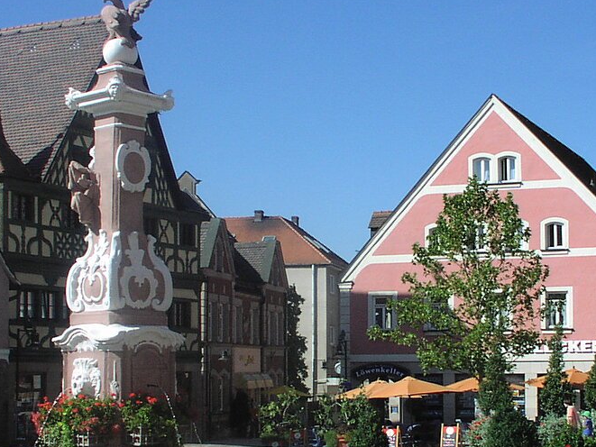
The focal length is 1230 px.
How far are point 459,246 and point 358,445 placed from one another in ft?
30.4

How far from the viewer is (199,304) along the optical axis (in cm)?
4759

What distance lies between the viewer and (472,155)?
4459 cm

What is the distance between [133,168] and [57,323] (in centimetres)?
2515

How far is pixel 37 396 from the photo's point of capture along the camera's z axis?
3902cm

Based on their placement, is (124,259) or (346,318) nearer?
(124,259)

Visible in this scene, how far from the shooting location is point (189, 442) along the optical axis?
62.1 feet

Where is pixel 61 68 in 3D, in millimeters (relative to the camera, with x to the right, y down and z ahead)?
(-8561, -5591, 45319)

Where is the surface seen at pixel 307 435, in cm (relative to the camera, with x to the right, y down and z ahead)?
(25, 596, 3420)

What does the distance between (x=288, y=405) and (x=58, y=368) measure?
351 inches

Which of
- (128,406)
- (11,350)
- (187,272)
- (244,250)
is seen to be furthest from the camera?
(244,250)

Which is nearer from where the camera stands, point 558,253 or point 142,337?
point 142,337

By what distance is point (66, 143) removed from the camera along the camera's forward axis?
4145 cm

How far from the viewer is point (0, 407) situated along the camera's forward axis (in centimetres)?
3632

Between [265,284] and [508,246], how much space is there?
23110mm

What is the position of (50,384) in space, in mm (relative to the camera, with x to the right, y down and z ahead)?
(-8021, 5213, 39812)

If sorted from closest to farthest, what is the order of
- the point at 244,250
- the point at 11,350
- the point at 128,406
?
the point at 128,406 → the point at 11,350 → the point at 244,250

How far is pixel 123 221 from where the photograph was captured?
51.5 ft

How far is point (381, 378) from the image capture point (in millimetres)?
45835

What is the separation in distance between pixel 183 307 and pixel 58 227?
7575 mm

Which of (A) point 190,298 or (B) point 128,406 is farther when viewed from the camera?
(A) point 190,298

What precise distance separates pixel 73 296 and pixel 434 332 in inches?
1164

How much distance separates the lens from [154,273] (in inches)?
624
